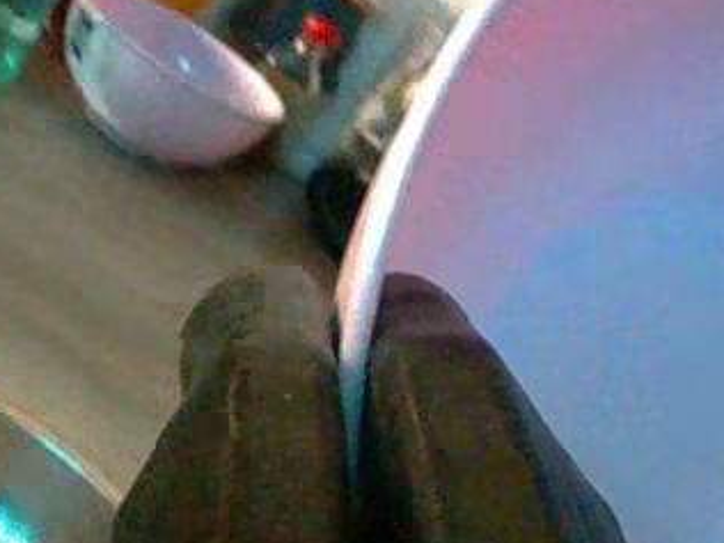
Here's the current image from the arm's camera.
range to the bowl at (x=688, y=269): 13 centimetres.
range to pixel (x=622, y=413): 13 centimetres.
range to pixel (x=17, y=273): 35 centimetres.
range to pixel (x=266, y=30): 60 centimetres.
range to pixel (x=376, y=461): 7 centimetres.
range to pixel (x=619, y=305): 13 centimetres.
